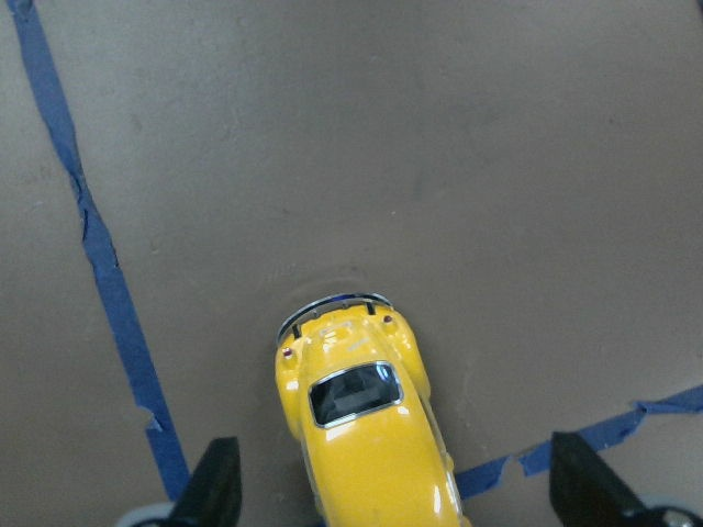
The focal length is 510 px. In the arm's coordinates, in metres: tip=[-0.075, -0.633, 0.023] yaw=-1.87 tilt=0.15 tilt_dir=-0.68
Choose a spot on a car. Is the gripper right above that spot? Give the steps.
Car: pixel (353, 383)
Spot straight below the gripper: (392, 450)
Error right in the image ≈ -0.012 m
Error up in the image ≈ 0.022 m
Image right, in the arm's axes = (cos(yaw), sin(yaw)) = (cos(-1.87), sin(-1.87)) = (-0.295, -0.956)
Image up, in the arm's axes = (-sin(yaw), cos(yaw)) = (0.956, -0.295)
Move = error right × image right + error up × image up = -0.012 × (-0.295, -0.956) + 0.022 × (0.956, -0.295) = (0.025, 0.005) m
Goal = tip + move = (-0.075, -0.633) + (0.025, 0.005) = (-0.050, -0.628) m
Distance to move = √(0.025² + 0.005²) = 0.025 m
Lined up (within 0.02 m)? 0.025 ≥ 0.02, so no
